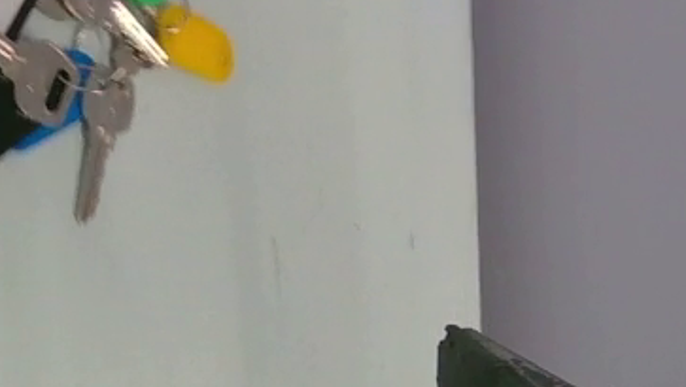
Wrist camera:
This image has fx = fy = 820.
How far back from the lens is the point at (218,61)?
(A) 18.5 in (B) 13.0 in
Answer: B
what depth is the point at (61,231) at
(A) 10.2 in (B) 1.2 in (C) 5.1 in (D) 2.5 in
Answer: A
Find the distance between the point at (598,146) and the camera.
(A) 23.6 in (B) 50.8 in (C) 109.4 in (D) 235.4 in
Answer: A
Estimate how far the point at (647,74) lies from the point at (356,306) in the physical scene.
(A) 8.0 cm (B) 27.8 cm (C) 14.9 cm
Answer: B
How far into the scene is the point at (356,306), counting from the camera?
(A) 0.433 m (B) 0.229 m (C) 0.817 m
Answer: A
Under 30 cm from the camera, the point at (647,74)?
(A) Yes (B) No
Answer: B
